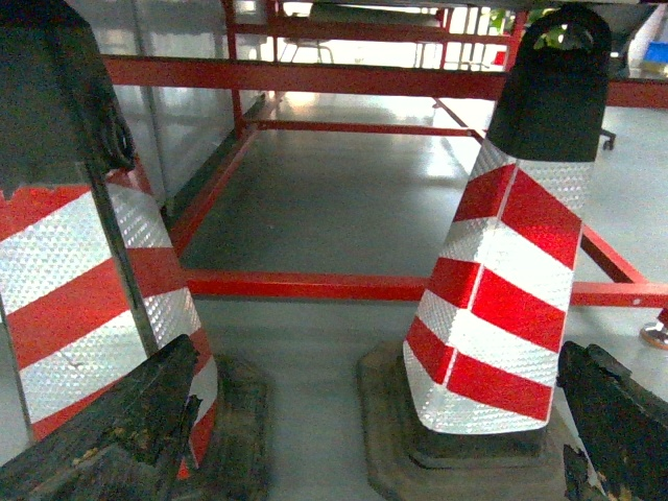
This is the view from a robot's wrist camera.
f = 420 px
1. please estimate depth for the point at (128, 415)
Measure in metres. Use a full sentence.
The z-distance from the camera to the point at (128, 415) is 0.07 metres.
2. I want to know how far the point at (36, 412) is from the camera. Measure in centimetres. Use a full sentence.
In camera coordinates, the point at (36, 412) has a depth of 46 centimetres.
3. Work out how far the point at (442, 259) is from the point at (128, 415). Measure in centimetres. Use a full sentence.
From the point at (442, 259) to the point at (128, 415) it is 59 centimetres.
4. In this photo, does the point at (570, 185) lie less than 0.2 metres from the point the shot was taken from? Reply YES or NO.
NO
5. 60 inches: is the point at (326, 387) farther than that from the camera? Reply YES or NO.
NO
